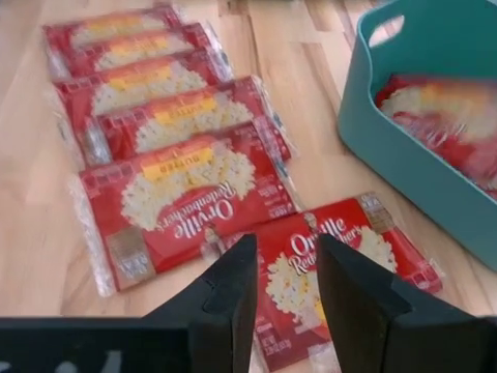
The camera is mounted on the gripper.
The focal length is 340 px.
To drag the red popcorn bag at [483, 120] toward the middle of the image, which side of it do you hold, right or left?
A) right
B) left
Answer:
B
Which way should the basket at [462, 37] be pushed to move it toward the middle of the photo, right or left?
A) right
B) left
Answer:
B
